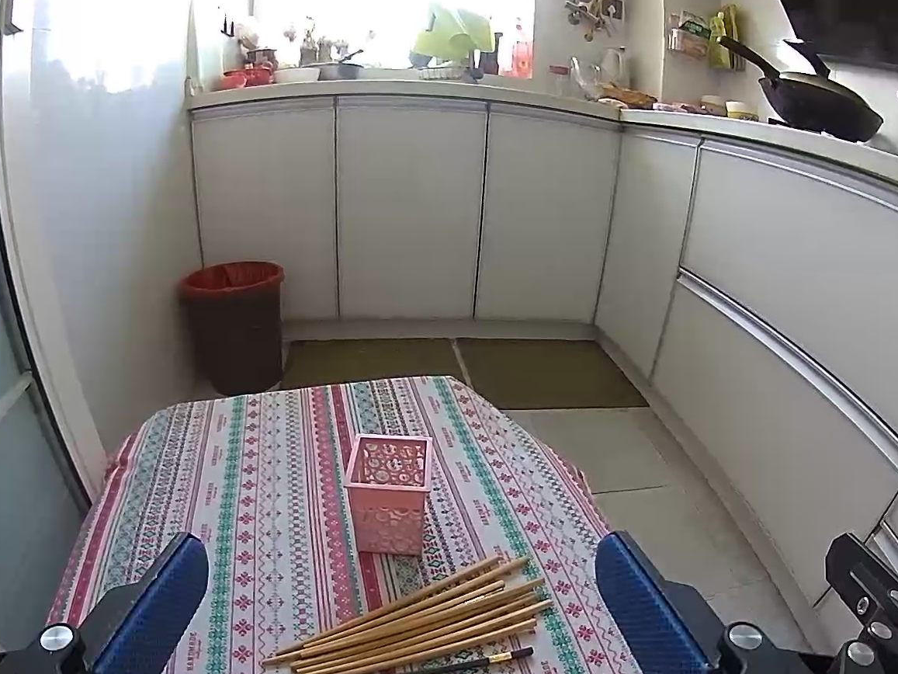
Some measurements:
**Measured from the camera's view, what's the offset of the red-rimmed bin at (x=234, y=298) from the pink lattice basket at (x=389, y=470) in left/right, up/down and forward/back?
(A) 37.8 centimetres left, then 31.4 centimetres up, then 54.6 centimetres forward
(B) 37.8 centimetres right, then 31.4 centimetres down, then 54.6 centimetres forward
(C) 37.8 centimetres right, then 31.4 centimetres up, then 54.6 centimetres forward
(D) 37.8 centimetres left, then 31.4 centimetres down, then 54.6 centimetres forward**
A

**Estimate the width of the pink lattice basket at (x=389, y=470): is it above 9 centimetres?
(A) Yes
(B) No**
B

